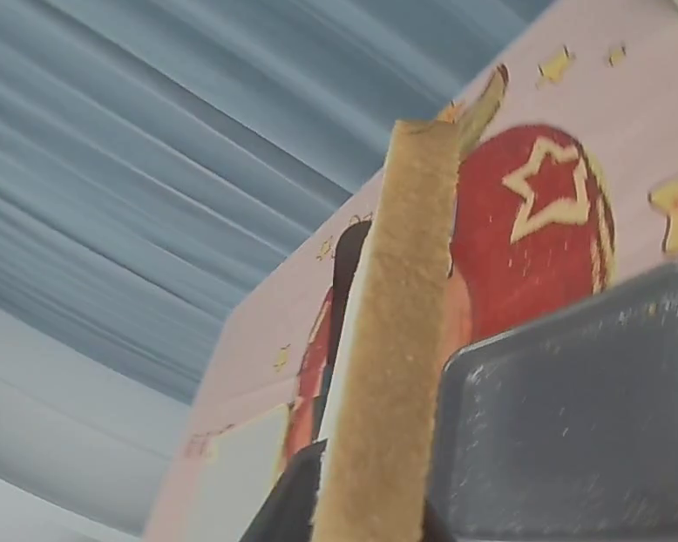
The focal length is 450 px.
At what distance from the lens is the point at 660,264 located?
0.585 feet

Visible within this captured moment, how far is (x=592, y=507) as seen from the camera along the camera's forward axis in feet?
0.52

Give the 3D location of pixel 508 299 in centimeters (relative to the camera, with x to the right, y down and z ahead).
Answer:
(10.2, 1.8, 26.4)

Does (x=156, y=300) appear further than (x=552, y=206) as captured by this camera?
Yes

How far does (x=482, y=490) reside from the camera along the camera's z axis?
0.694ft

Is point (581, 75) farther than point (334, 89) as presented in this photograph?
No

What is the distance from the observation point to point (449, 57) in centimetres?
92.3

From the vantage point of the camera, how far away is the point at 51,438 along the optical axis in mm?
3133

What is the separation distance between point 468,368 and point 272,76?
1.00 m

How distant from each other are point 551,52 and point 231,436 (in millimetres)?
603

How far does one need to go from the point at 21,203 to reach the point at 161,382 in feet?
6.44

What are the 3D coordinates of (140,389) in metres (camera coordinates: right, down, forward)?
(-1.634, 0.998, 3.567)

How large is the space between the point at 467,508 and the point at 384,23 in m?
0.95

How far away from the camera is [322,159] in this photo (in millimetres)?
1236

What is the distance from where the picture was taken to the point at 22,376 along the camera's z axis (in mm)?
3145

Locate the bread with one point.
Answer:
(392,338)

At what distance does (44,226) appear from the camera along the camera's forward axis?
1.91 m

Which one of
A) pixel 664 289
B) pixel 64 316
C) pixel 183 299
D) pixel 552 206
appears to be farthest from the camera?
pixel 64 316
